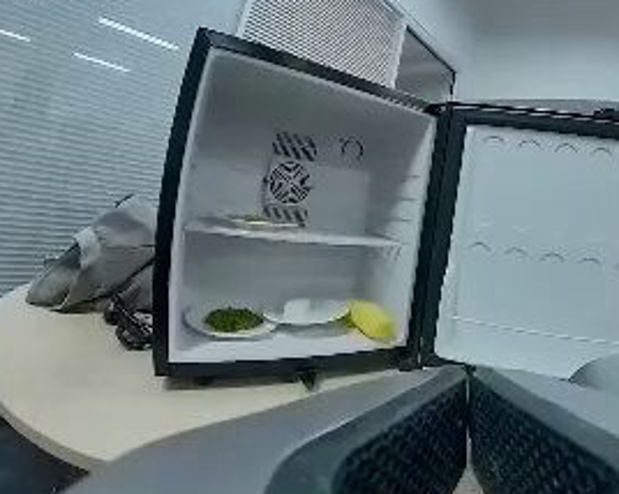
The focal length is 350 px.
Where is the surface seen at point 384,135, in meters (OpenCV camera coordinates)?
(0.143, -0.228, 0.683)

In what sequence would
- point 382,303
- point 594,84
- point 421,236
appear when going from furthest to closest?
point 594,84 > point 382,303 > point 421,236

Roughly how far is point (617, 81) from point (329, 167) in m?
2.649

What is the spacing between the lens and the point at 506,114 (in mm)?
459

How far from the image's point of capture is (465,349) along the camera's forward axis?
523 millimetres

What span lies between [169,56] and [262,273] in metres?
1.110

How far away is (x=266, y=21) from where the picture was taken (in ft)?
5.122

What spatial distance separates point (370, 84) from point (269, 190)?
0.294 metres

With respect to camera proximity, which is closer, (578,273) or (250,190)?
(578,273)

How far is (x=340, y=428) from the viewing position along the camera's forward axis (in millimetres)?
83

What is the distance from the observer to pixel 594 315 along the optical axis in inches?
15.91

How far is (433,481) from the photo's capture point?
0.300 ft

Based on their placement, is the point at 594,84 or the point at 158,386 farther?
the point at 594,84

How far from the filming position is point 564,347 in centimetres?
43.1

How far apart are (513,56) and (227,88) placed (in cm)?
289.9

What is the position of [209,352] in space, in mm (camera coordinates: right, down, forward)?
(-148, 150, 537)

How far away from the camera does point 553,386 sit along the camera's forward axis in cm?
8.2

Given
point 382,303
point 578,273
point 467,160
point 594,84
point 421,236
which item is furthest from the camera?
point 594,84

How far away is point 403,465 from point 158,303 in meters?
0.462

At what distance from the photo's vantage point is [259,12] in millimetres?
1523

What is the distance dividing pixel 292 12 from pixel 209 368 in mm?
1731

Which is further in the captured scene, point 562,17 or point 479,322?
point 562,17

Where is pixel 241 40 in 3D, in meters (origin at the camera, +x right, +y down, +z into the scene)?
(-0.110, -0.272, 0.453)
